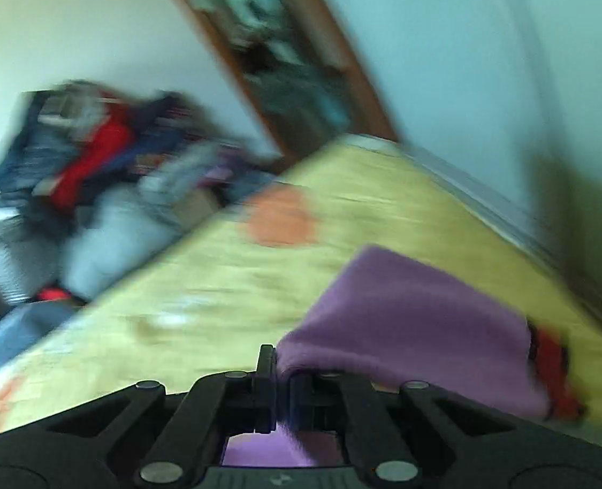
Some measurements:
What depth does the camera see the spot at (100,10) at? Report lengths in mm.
approximately 1747mm
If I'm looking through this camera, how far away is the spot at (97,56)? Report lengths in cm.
approximately 185.2cm
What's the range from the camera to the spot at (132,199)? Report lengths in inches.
approximately 70.7in
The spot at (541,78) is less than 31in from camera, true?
yes
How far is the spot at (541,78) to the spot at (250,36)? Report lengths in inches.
approximately 137.2in
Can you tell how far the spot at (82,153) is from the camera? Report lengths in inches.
approximately 63.9in
